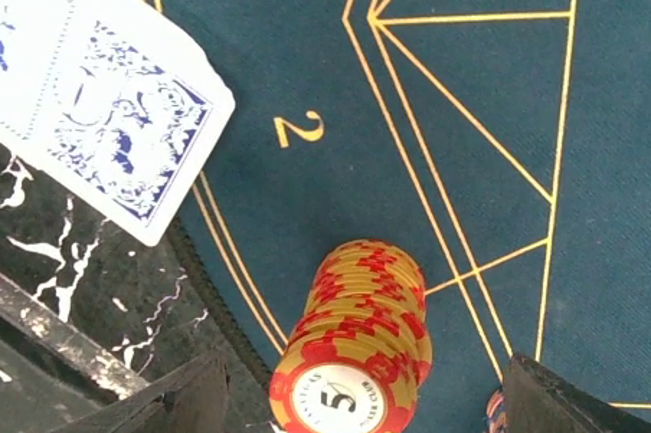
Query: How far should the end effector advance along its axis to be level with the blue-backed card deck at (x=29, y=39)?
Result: 3.4in forward.
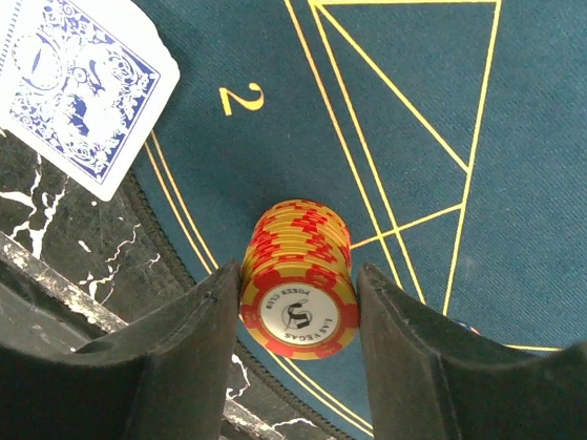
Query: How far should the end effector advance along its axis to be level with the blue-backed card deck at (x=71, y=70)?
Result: 1.7in forward.
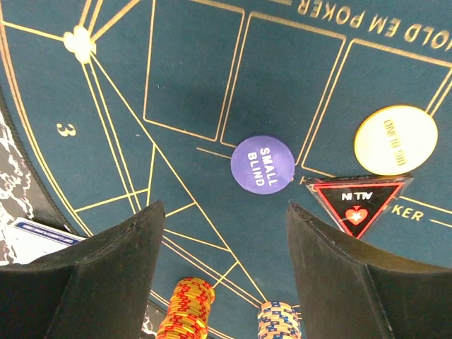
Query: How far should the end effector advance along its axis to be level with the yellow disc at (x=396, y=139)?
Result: 2.0in forward.
